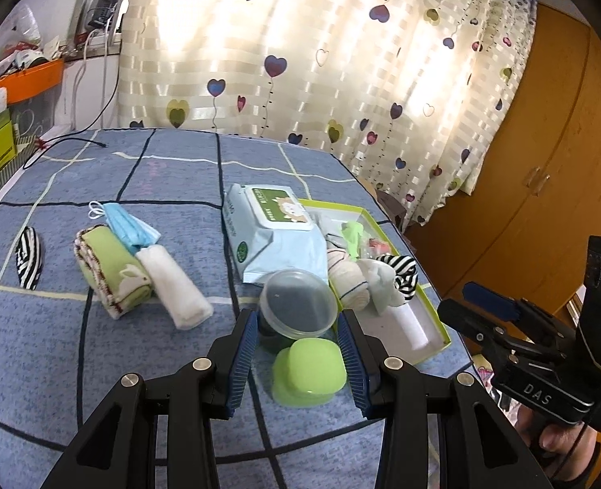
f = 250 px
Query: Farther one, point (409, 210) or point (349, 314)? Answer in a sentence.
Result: Point (409, 210) is farther.
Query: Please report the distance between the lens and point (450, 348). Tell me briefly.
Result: Close to 12.1in.
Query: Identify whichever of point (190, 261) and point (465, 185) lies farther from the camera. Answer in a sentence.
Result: The more distant is point (465, 185).
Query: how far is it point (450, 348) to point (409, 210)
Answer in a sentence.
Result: It's about 33.0in.
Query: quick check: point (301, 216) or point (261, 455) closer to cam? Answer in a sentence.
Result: It looks like point (261, 455) is nearer.
